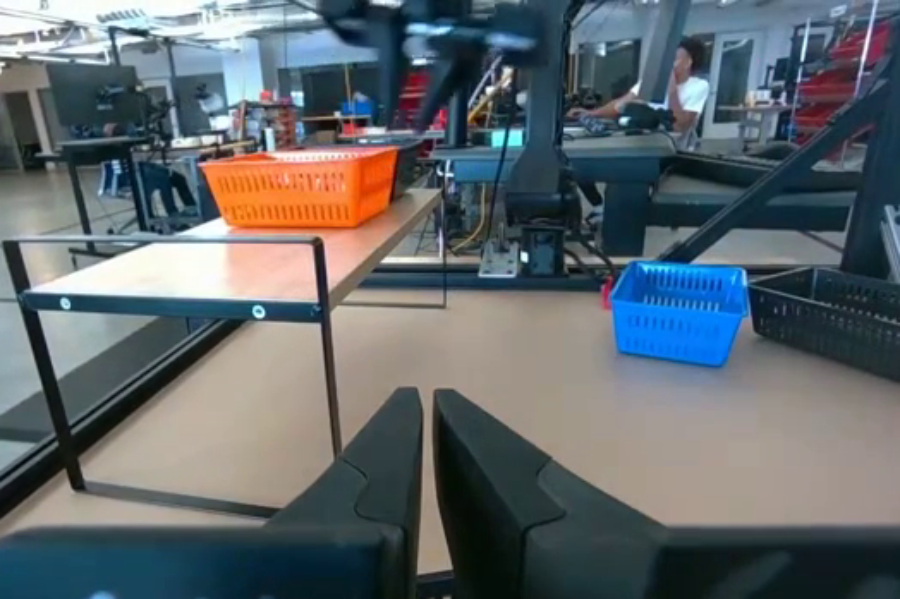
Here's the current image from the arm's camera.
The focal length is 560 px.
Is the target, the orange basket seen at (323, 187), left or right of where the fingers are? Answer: Left.
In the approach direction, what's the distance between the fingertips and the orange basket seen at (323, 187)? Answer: ~0.442m.
